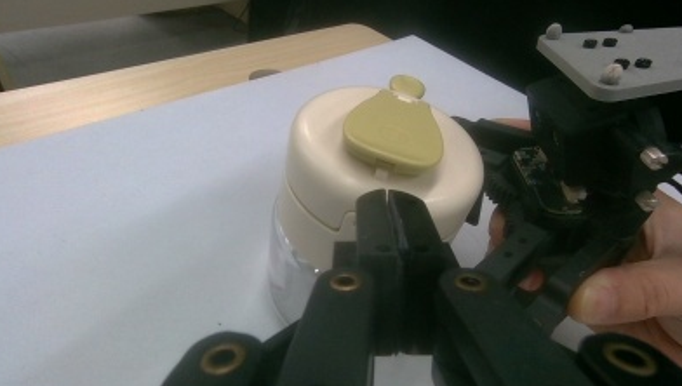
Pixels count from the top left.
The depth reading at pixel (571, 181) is 14.0 centimetres.
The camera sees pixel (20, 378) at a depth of 16.4 centimetres.
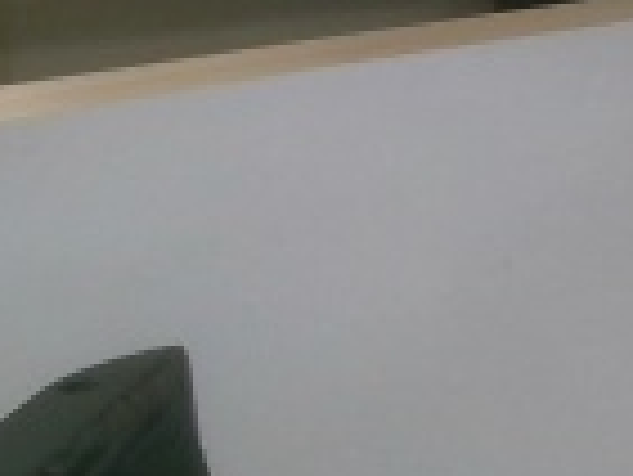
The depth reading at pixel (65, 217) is 34.7 centimetres.
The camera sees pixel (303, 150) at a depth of 39.1 centimetres.
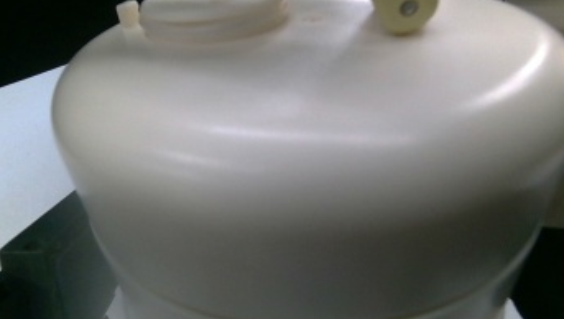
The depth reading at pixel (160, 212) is 4.7 centimetres.
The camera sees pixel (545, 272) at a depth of 6.9 centimetres.
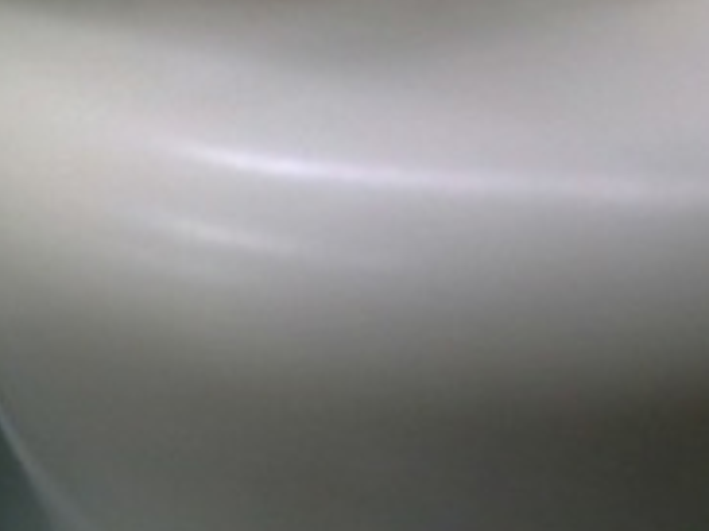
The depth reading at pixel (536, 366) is 4.0 centimetres.
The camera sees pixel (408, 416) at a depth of 4.2 centimetres.
